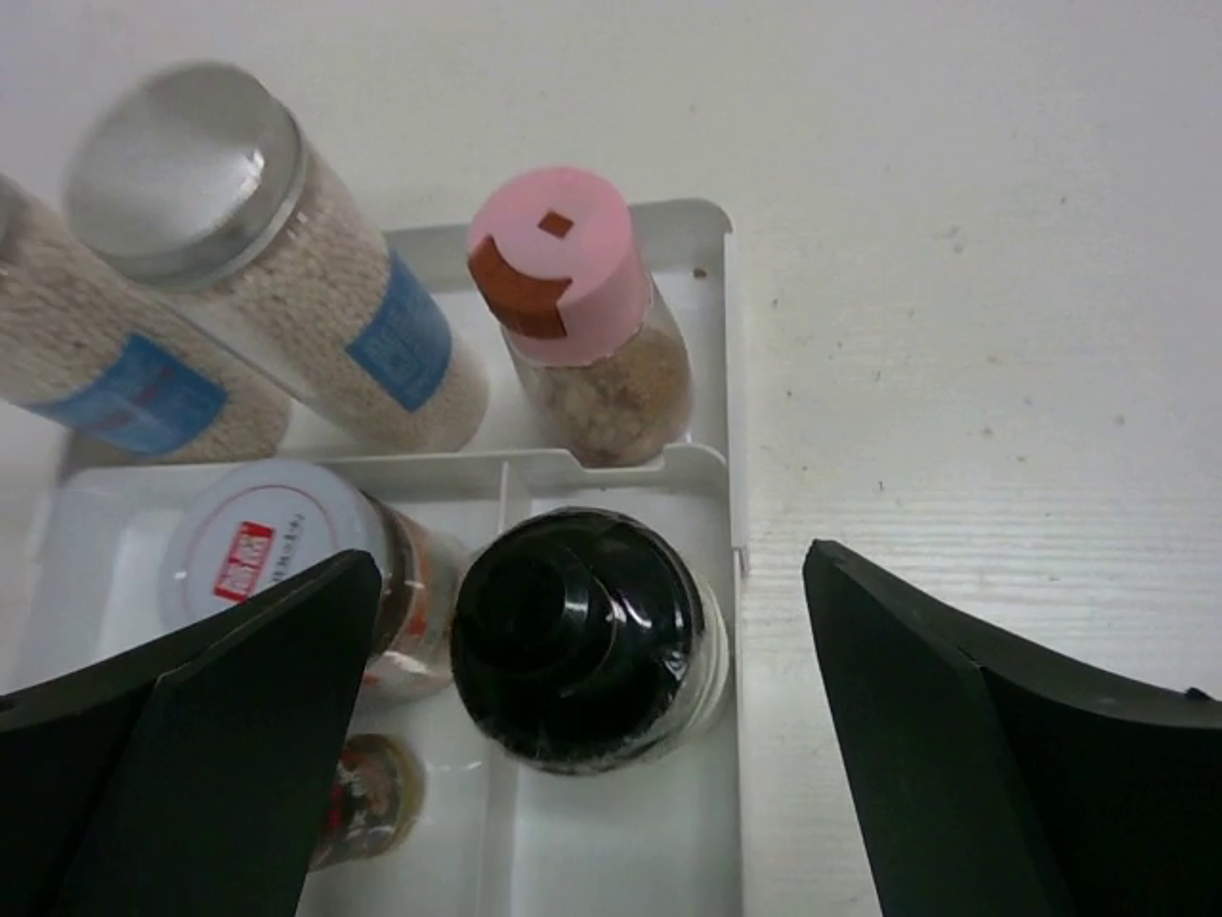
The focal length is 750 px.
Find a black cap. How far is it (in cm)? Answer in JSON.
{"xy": [579, 619], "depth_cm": 13.0}
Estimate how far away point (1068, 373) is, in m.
0.276
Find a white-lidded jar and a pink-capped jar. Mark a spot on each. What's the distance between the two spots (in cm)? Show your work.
White-lidded jar: at (201, 190), depth ≈ 17.3 cm
Pink-capped jar: at (566, 285), depth ≈ 19.7 cm
Gap across the image ≈ 8.5 cm
Depth gap = 19.7 − 17.3 = 2.4 cm
Straight-line distance = √(gap across the image² + depth gap²) = √(8.5² + 2.4²) = 8.8 cm
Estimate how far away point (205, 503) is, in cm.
20.5
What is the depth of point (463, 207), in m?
0.352
